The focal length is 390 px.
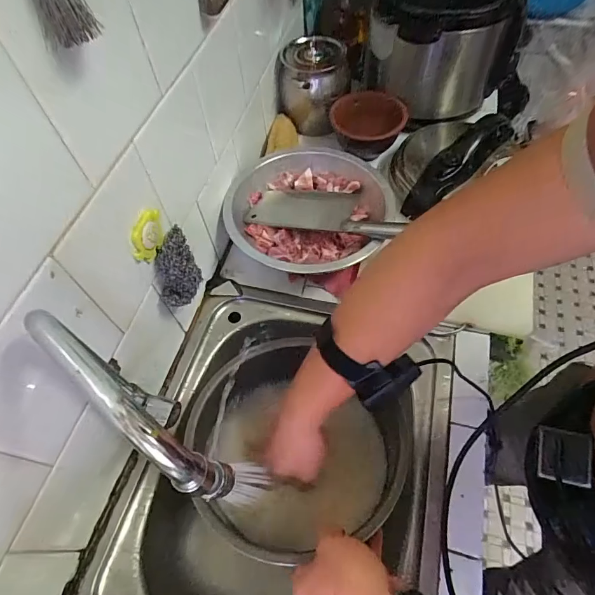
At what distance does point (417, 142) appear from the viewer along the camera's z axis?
78.7 centimetres

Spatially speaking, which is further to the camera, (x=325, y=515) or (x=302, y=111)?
(x=302, y=111)

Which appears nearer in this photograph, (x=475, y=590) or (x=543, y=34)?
(x=475, y=590)

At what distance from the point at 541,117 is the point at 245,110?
62.10 inches

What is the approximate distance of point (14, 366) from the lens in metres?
0.32

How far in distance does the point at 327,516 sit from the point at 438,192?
1.754ft

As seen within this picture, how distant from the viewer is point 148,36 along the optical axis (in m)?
0.68

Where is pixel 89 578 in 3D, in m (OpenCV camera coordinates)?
(-0.244, 0.330, 0.450)

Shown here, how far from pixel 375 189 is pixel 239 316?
366 mm

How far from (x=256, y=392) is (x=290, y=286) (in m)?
0.21

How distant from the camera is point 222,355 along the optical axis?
0.63 metres

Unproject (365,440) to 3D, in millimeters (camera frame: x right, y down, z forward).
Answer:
(88, 187, 504)

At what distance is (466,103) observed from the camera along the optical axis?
876 mm

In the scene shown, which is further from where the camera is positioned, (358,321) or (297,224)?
(297,224)

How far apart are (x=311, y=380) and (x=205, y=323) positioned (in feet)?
0.96

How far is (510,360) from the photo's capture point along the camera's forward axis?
1.26 meters

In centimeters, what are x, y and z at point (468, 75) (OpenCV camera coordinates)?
(35.4, -45.7, 82.2)

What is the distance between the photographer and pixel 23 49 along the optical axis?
0.941 ft

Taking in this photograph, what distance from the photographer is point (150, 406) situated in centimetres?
42.8

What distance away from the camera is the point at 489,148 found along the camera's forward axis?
738 mm

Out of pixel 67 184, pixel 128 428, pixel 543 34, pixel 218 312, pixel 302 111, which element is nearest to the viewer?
pixel 128 428

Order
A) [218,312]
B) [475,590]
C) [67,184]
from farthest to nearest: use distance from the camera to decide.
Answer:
1. [218,312]
2. [475,590]
3. [67,184]

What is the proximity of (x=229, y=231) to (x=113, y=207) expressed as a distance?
0.797 feet
